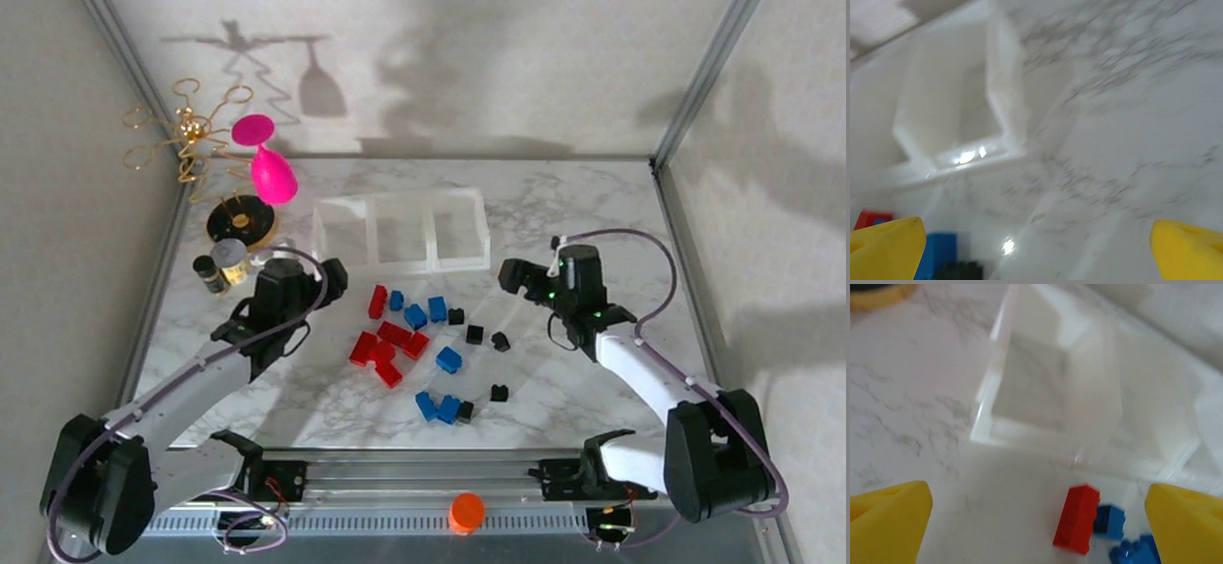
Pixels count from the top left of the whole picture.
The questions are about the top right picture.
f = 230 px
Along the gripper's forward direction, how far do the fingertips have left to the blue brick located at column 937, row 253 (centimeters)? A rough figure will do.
Around 9 centimeters forward.
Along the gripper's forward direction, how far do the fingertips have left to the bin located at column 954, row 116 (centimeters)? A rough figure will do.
Around 22 centimeters forward.
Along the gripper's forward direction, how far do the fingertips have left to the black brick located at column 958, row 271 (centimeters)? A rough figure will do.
Around 6 centimeters forward.
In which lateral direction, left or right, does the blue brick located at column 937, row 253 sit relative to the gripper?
I'm going with left.
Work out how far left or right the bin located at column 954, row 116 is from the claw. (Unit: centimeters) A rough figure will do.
Just about 11 centimeters left.
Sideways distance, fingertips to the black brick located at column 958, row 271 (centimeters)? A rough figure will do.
Probably 7 centimeters left.
